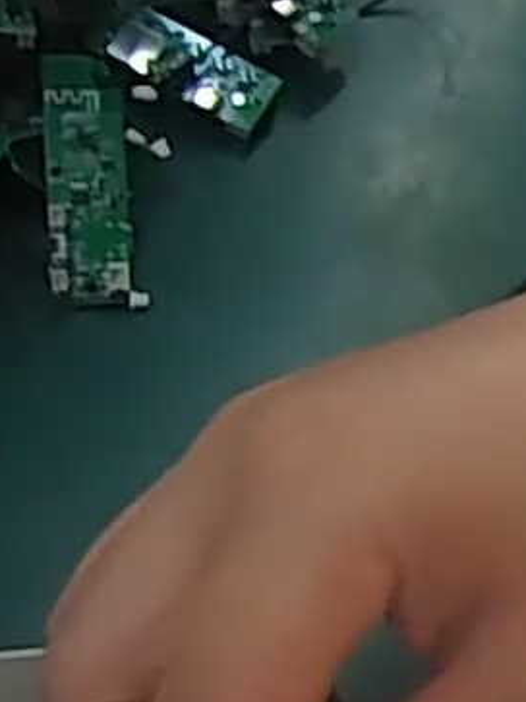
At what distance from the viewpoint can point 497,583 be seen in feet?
0.65

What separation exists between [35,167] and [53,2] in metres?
0.06

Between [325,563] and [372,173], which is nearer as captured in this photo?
[325,563]

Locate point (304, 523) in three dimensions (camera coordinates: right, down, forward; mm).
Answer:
(6, 25, 193)

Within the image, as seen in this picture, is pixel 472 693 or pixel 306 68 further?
pixel 306 68

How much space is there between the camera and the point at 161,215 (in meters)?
0.41

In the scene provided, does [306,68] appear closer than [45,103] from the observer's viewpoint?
No

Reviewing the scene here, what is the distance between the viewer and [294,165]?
0.43 m

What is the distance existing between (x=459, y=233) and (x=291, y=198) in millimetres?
55

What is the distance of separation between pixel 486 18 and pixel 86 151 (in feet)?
0.52

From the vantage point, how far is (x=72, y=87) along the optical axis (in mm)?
392

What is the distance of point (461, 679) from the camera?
21.0 cm

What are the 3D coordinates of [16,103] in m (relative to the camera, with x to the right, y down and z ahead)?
(-0.072, -0.073, 0.403)

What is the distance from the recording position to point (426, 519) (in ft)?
0.64

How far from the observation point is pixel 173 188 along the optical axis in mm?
416

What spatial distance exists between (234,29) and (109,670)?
28.8 cm

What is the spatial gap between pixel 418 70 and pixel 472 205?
56mm

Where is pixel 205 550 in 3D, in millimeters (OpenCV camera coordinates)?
(-8, 30, 198)

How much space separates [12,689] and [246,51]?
0.24 meters

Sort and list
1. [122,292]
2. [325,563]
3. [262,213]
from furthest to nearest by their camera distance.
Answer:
[262,213]
[122,292]
[325,563]

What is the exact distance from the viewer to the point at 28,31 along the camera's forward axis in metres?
0.38

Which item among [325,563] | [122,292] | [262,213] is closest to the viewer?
[325,563]

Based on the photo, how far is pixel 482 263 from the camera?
42.0cm
